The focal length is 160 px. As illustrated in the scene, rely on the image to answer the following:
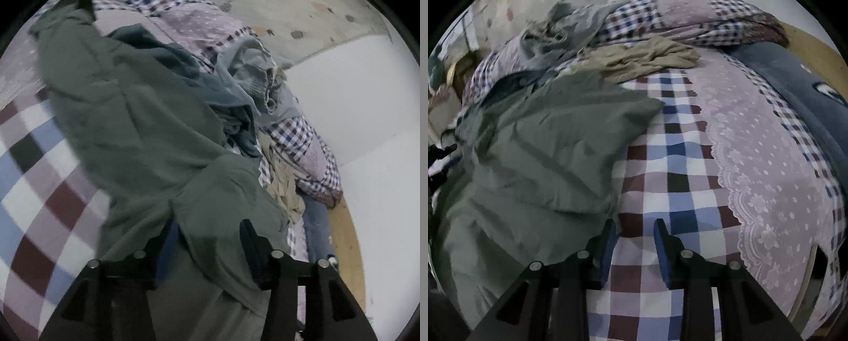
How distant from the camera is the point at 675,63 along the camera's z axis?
12.02 inches

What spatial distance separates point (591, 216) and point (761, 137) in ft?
0.961

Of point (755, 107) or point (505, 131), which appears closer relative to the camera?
point (505, 131)

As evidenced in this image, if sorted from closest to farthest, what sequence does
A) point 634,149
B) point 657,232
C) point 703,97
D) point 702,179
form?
point 657,232, point 702,179, point 634,149, point 703,97

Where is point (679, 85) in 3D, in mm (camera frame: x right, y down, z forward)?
(89, -195, 278)

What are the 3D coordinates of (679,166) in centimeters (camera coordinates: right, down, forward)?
(5.1, -1.8, 18.4)

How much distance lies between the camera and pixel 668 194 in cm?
16.1

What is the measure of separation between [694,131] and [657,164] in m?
0.084

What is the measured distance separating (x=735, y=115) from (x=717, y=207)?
19.9 centimetres

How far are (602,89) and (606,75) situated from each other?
0.065 m

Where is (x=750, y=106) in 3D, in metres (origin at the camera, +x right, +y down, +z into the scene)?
(0.250, -0.162, 0.254)

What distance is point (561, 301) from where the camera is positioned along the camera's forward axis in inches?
1.75

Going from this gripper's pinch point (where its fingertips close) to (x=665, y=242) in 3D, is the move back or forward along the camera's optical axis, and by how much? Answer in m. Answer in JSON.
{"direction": "back", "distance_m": 0.039}

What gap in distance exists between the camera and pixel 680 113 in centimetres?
23.9

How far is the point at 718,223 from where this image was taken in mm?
134

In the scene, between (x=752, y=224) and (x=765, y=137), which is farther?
(x=765, y=137)

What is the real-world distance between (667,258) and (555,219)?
110mm

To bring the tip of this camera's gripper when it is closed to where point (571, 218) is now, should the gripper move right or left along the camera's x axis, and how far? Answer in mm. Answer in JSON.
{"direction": "left", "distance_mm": 61}

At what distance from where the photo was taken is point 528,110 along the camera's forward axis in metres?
0.231

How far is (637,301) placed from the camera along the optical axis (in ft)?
0.342

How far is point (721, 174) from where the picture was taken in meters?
0.176

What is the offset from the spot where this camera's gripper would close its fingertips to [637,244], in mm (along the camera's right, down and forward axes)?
(1, 18, 2)

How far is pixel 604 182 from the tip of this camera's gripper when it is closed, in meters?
0.057

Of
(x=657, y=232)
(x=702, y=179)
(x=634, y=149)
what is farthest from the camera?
(x=634, y=149)

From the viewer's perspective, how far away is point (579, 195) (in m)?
0.147

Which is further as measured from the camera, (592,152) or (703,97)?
(703,97)

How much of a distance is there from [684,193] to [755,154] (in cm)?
14.6
